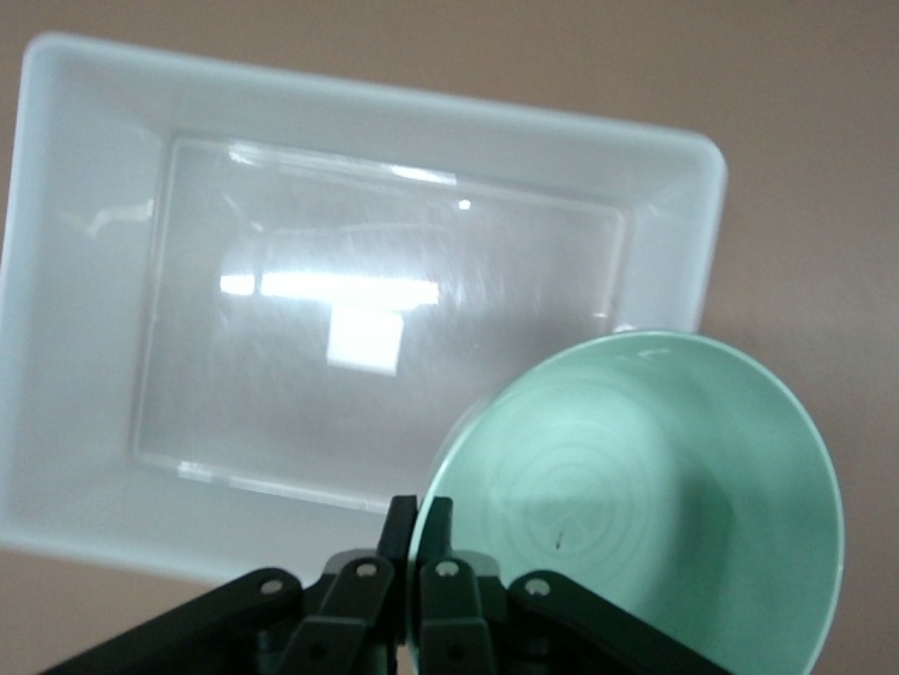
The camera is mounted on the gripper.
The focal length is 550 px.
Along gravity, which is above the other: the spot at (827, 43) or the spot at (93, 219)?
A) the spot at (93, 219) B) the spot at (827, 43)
A
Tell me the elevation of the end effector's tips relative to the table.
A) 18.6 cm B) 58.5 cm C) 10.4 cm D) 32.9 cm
A
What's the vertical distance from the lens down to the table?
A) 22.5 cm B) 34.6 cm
B
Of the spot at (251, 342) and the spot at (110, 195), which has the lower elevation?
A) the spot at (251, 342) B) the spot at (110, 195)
A
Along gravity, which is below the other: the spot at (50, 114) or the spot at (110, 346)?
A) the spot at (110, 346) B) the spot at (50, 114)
A
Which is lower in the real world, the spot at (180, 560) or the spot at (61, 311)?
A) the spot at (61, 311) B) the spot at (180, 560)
A
